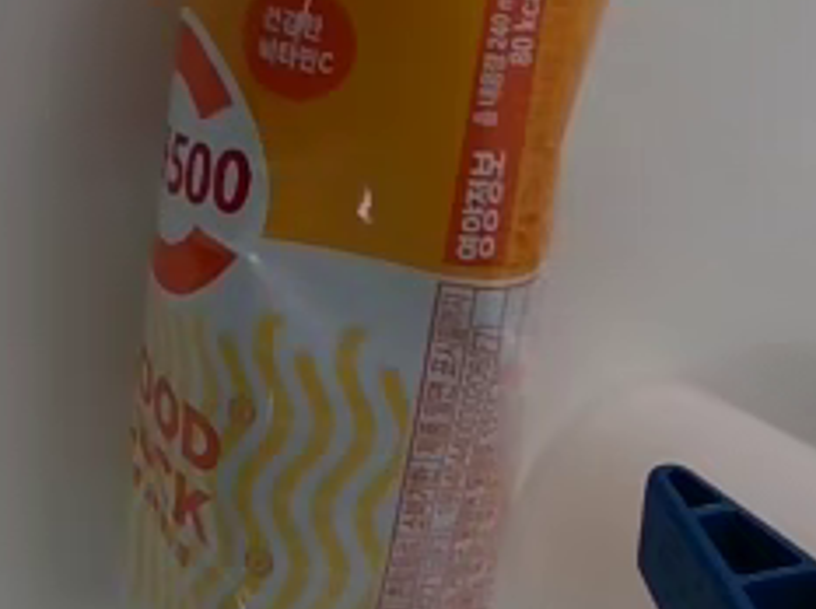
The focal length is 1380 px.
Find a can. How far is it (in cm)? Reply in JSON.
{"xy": [372, 99], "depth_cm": 15.3}
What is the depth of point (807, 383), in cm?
26.9
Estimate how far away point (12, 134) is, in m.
0.19
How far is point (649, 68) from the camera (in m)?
0.23
